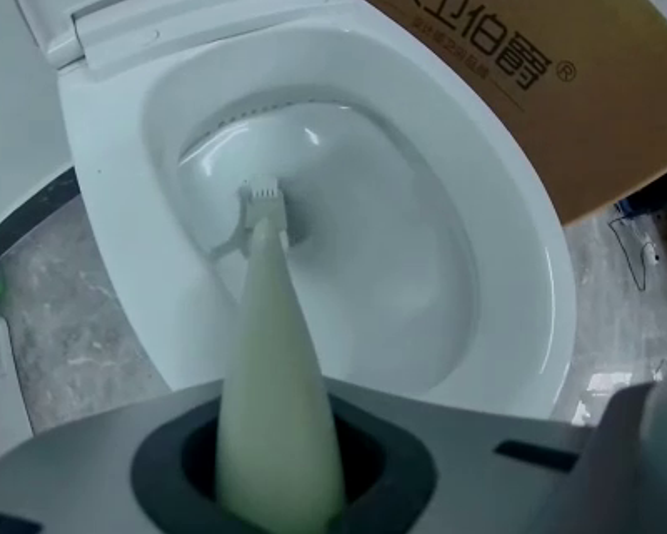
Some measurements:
Report the depth value at the white toilet bowl at pixel (120,246). Tell me briefly.
Roughly 0.100 m.

Range to point (439,102)? Tell me briefly.
0.211 m, roughly.

camera to point (419,176) distance pls
Tell me briefly.
Depth: 0.290 m.

What depth does the camera see point (402,162) at? Answer in a sentence.
The camera is 0.301 m from point (402,162).

How far is point (402,162) to the white toilet bowl at pixel (120,246)? Tell me briefly.
About 0.305 m apart.

I'd like the distance from the camera to point (444,94). Answer in a sentence.
The depth is 0.204 m.

I need to know: is point (75,184) over 0.2 m from the camera?
yep

I need to know which of point (115,90) and point (346,87) is farther from the camera. Answer in a sentence.
Point (346,87) is more distant.

